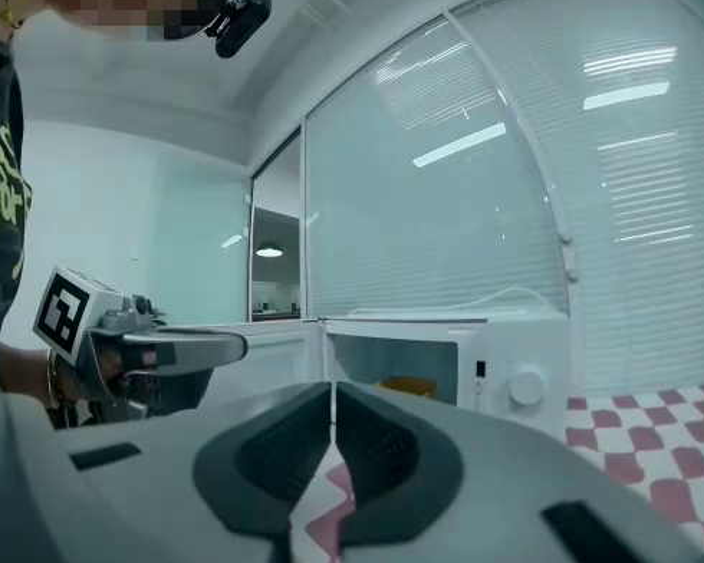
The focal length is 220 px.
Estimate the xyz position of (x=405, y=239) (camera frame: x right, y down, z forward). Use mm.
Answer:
(195, -152, 758)

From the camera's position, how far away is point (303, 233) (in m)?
1.183

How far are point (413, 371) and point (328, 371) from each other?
283 mm

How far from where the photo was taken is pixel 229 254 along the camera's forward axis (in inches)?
67.80

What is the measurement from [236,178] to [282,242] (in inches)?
36.63

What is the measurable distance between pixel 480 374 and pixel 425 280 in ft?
1.549

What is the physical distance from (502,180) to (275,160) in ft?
6.140

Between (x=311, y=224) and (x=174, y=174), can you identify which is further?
(x=174, y=174)

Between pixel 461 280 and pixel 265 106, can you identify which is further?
pixel 265 106

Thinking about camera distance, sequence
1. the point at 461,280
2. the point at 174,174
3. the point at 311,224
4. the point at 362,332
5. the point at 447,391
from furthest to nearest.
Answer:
1. the point at 174,174
2. the point at 311,224
3. the point at 461,280
4. the point at 447,391
5. the point at 362,332

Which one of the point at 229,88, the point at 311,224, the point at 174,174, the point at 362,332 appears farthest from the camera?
the point at 229,88

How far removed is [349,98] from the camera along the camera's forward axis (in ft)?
3.226

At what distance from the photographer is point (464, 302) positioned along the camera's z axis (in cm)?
61.2

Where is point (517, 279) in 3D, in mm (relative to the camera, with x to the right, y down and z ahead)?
(451, -3, 513)

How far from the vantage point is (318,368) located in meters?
0.445

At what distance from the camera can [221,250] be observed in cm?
167.7

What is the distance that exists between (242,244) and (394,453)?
2.074 m

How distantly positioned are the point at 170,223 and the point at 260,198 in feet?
2.851

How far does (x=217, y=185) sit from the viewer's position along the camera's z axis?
67.05 inches

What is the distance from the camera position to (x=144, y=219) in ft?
4.007

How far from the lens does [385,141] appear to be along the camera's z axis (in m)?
0.824

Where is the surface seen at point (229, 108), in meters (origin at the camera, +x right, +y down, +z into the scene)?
(-1.399, -2.029, 1.838)

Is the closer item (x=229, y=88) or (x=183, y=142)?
(x=183, y=142)
